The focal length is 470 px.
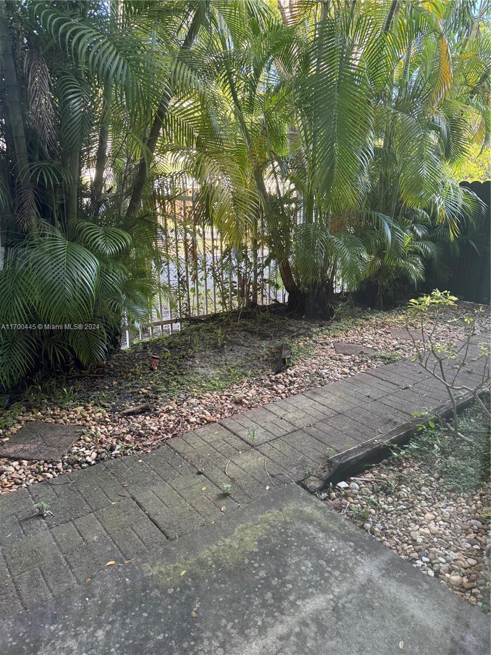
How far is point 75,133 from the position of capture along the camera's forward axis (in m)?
2.57

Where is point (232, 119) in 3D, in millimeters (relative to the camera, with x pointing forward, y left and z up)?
(3529, 100, 1560)

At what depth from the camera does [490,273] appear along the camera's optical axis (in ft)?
7.65

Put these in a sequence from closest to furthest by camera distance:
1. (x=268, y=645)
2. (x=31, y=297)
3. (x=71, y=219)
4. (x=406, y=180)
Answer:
(x=268, y=645) → (x=31, y=297) → (x=71, y=219) → (x=406, y=180)

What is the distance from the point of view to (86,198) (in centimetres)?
297

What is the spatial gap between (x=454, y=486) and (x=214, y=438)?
43.1 inches

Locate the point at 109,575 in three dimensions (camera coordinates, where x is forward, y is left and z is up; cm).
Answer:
(148, 43, -78)

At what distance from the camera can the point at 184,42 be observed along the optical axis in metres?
3.01

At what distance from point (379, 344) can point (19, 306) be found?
2734 millimetres

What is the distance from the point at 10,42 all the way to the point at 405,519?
2.81m

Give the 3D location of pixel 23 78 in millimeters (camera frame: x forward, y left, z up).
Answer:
(2391, 1129, 1264)

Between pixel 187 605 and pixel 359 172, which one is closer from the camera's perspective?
pixel 187 605

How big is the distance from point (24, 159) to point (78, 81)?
1.67 feet

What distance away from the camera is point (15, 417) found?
2527 millimetres

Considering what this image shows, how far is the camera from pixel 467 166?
16.3ft

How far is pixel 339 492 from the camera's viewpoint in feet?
6.33

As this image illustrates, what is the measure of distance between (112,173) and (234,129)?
1.01 meters

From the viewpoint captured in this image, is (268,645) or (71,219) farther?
(71,219)

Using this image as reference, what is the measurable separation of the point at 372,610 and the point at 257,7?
3.51m

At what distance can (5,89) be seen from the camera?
2.41 m

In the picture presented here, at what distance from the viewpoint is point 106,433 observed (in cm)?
242

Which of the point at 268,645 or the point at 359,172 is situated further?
the point at 359,172

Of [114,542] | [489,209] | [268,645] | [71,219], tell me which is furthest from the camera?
[489,209]
